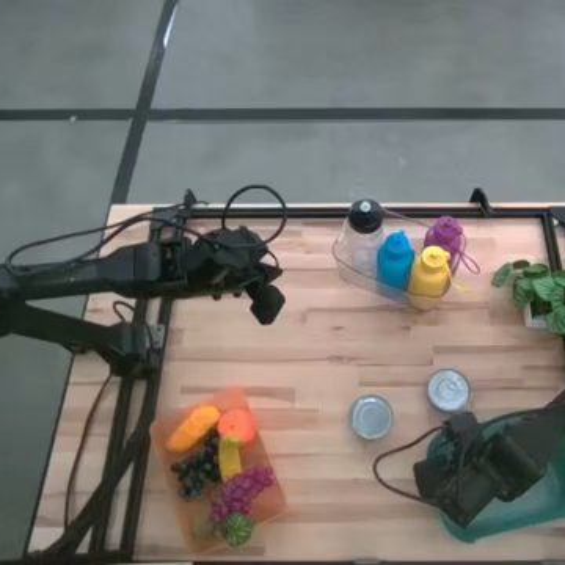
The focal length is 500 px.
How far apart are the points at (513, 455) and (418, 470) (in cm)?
18.8
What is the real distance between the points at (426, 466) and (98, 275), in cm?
56.3
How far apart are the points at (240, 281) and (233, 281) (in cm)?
1.6
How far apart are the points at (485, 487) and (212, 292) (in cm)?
48.3
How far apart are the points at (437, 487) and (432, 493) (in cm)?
1.2
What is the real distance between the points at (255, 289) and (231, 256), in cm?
12.6
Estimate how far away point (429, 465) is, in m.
0.791
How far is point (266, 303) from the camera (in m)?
0.788
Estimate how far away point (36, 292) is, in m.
0.671
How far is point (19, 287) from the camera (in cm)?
65.9
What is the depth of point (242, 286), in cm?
80.9
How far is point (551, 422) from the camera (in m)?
0.645
